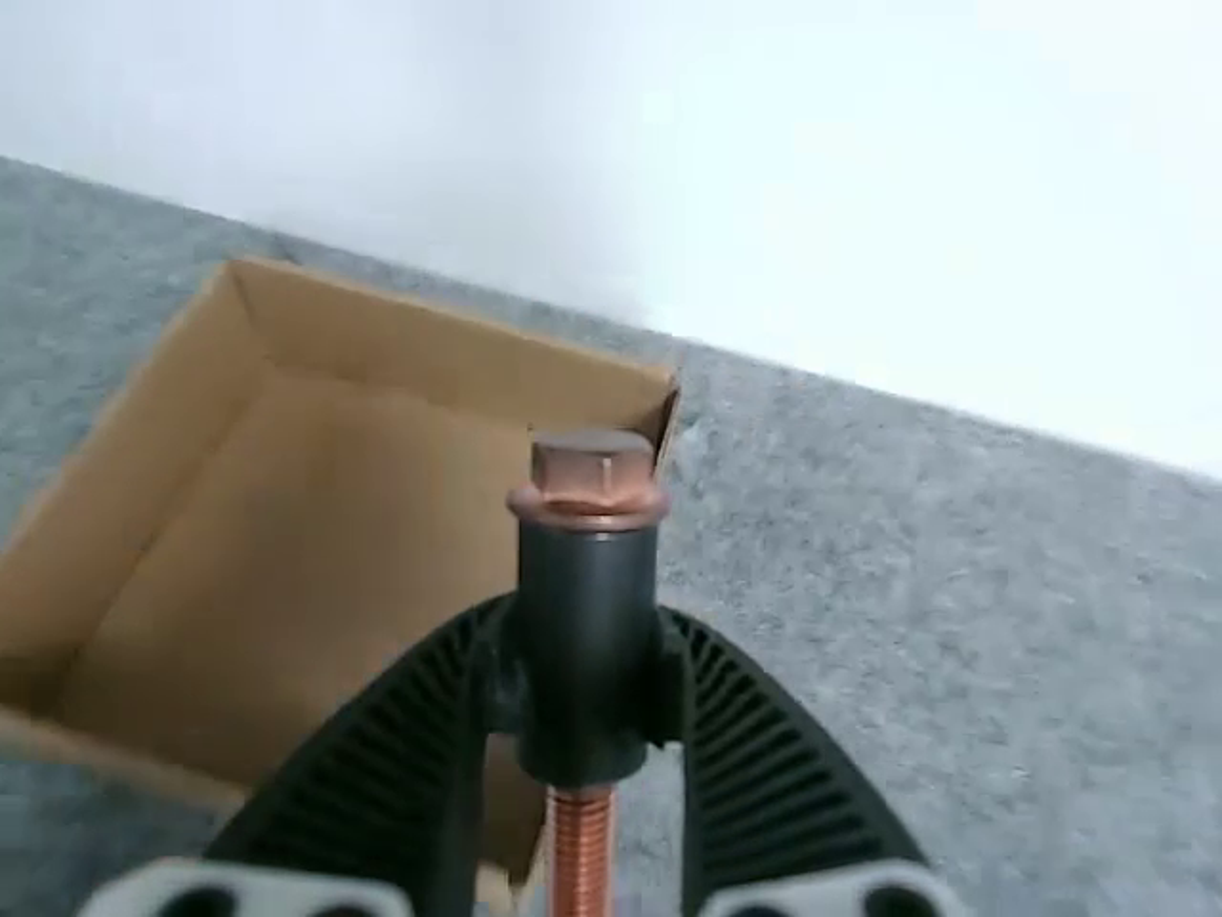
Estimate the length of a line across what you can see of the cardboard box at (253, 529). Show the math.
True size ≈ 16.5 cm
Opposite edges: (22, 740), (481, 322)
Size in the image = sqrt((481 - 22)^2 + (740 - 322)^2) = 621 px
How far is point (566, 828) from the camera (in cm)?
11.5
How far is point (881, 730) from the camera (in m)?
0.269
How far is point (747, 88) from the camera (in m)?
0.257
